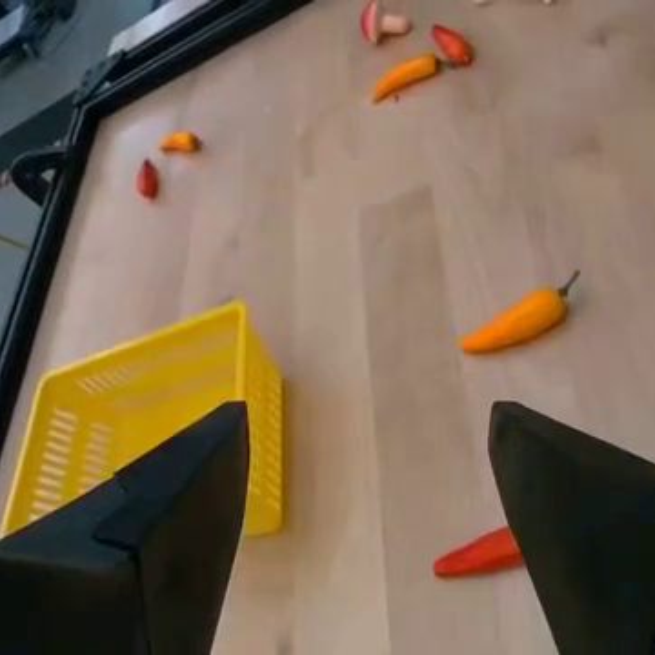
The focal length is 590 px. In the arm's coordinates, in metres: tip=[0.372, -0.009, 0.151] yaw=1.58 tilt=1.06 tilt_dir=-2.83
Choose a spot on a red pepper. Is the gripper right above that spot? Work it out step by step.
Red pepper: at (481, 550)
Spot straight below the gripper: (547, 602)
Error right in the image ≈ -0.020 m
Error up in the image ≈ 0.019 m
Image right, in the arm's axes = (cos(yaw), sin(yaw)) = (cos(1.58), sin(1.58)) = (-0.009, 1.000)
Image up, in the arm's axes = (-sin(yaw), cos(yaw)) = (-1.000, -0.009)
Move = error right * image right + error up * image up = -0.020 * (-0.009, 1.000) + 0.019 * (-1.000, -0.009) = (-0.019, -0.020) m
New position = tip + move = (0.372, -0.009) + (-0.019, -0.020) = (0.353, -0.029) m
Distance to move = sqrt((-0.019)^2 + (-0.020)^2) = 0.028 m
Lined up (within 0.02 m)? 0.028 >= 0.02, so no
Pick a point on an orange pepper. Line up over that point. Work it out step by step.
Orange pepper: at (519, 319)
Spot straight below the gripper: (547, 602)
Error right in the image ≈ 0.016 m, after correcting for the viewing angle (in raw pixels, the point is left of the landing spot)
Error up in the image ≈ 0.116 m
Image right, in the arm's axes = (cos(yaw), sin(yaw)) = (cos(1.58), sin(1.58)) = (-0.009, 1.000)
Image up, in the arm's axes = (-sin(yaw), cos(yaw)) = (-1.000, -0.009)
Move = error right * image right + error up * image up = 0.016 * (-0.009, 1.000) + 0.116 * (-1.000, -0.009) = (-0.116, 0.015) m
New position = tip + move = (0.372, -0.009) + (-0.116, 0.015) = (0.256, 0.006) m
Distance to move = sqrt((-0.116)^2 + 0.015^2) = 0.117 m
Already lined up (within 0.02 m)? 0.117 >= 0.02, so no
